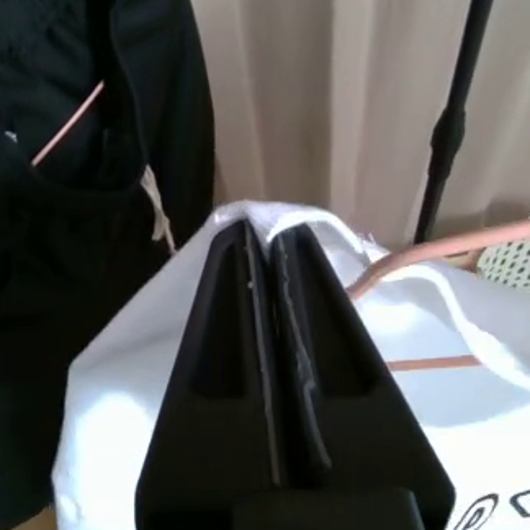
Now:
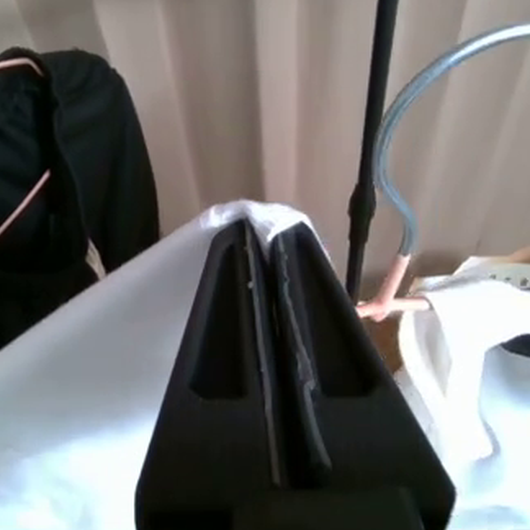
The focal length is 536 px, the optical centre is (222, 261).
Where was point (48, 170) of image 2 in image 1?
[102, 81]
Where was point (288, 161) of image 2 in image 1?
[357, 88]
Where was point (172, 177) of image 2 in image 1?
[230, 102]
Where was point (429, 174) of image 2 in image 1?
[511, 108]
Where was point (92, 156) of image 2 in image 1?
[149, 67]
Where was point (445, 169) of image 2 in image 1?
out of view
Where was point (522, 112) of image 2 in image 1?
out of view
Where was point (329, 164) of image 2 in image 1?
[401, 93]
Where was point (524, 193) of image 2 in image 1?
out of view
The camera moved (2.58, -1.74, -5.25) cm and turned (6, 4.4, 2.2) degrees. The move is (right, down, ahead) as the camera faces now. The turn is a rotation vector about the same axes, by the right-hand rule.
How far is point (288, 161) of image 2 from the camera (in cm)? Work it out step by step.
In image 1: (357, 88)
Lens distortion: small
Corrected for the turn = (357, 88) rotated by (-6, -4.4, -2.2) degrees = (306, 146)
Disparity in x = 306 - 288 = 18 px
Pixels from centre = 306 - 222 = 84 px
Depth = (focal length * move right - pixels from centre * move ahead) / disparity = (536 * 2.58 - 84 * (-5.25)) / 18 = (1382.88 - (-441)) / 18 = 1823.88 / 18 = 101.3 cm
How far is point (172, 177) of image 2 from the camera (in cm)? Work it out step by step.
In image 1: (230, 102)
Lens distortion: small
Corrected for the turn = (230, 102) rotated by (-6, -4.4, -2.2) degrees = (184, 162)
Disparity in y = 162 - 177 = -15 px
Pixels from centre = 162 - 261 = -99 px
Depth = (focal length * move down - pixels from centre * move ahead) / disparity = (536 * (-1.74) - (-99) * (-5.25)) / (-15) = (-932.64 - 519.75) / (-15) = -1452.39 / (-15) = 96.8 cm
